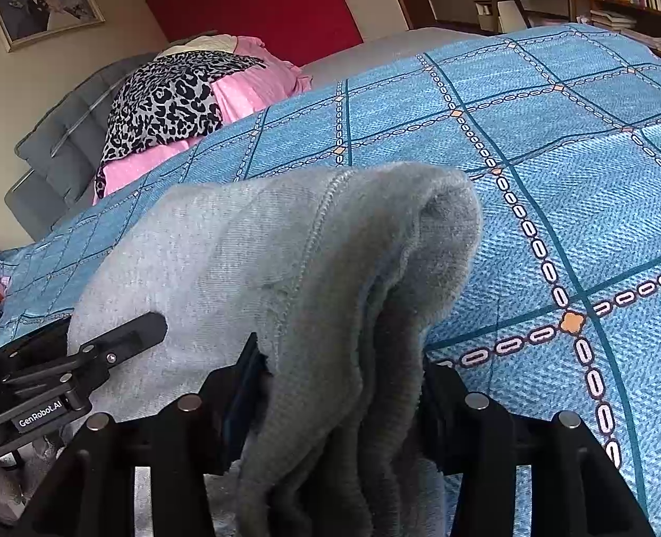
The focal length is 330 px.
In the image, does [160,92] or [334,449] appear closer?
[334,449]

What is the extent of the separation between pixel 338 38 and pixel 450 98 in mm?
3074

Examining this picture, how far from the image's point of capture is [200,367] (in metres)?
0.140

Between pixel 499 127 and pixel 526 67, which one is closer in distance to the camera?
pixel 499 127

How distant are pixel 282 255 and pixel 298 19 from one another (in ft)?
10.994

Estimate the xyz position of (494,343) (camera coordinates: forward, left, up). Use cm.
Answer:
(12.6, -7.1, -3.3)

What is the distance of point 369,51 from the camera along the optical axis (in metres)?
1.679

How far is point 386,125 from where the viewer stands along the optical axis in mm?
317

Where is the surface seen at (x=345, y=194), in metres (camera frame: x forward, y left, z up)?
(0.107, -0.005, 0.025)

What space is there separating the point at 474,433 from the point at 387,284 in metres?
0.046

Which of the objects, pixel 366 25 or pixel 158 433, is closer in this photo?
pixel 158 433

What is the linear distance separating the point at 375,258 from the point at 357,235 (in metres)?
0.011

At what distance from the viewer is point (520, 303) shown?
13.2 cm

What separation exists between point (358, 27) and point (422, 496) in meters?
3.571

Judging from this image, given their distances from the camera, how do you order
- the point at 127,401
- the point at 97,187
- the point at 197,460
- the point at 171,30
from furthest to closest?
the point at 171,30 > the point at 97,187 > the point at 127,401 > the point at 197,460

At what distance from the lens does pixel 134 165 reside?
0.859 metres

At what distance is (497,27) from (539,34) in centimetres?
291.4

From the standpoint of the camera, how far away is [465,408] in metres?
0.073

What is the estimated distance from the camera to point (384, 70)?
40.3cm

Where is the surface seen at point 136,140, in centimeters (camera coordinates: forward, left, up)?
(83.6, 61.7, 40.2)

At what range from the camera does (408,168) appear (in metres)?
0.097

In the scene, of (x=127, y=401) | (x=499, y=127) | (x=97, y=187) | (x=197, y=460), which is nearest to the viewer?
(x=197, y=460)

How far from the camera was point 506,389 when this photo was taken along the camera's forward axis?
4.33 inches
